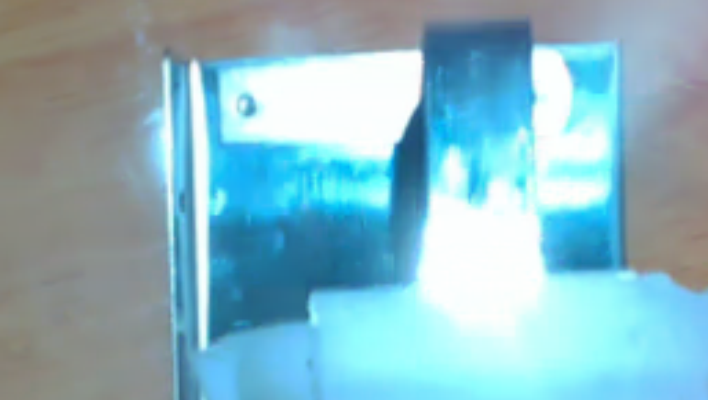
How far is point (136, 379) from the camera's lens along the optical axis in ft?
0.914

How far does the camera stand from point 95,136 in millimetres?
284

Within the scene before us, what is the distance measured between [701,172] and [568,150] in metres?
0.032

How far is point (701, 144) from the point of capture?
29.5 centimetres

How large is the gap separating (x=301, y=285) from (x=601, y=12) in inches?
3.70

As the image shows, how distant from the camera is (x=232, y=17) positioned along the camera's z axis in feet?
0.950

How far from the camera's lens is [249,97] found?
283 millimetres

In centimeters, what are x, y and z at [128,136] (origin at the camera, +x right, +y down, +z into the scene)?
(-5.2, -1.4, 28.5)

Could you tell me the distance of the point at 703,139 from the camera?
11.61 inches

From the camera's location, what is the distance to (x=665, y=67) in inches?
11.66

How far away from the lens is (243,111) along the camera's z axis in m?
0.282

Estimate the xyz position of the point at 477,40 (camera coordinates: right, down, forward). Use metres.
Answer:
(0.020, -0.026, 0.207)

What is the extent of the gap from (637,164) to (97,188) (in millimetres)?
124

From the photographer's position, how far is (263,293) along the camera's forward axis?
0.913 ft

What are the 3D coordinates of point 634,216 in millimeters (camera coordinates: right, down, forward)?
(64, 4, 292)

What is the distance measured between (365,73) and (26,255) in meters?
0.087
